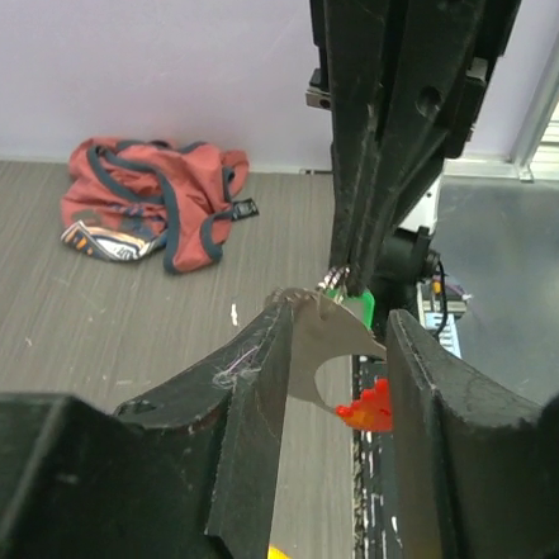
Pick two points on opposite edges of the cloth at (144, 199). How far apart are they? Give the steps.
Physical size: about 22.8 cm
Endpoints: (73, 185), (231, 216)
Size in the image = sqrt((231 - 73)^2 + (216 - 185)^2) = 161 px
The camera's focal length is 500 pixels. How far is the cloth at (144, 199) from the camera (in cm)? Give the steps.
Depth = focal length * physical size / size in the image = 500 * 22.8 / 161 = 70.8 cm
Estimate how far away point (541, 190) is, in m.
0.835
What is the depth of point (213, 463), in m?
0.074
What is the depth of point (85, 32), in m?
0.698
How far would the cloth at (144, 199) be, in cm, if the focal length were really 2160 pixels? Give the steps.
Depth = focal length * physical size / size in the image = 2160 * 22.8 / 161 = 305.9 cm
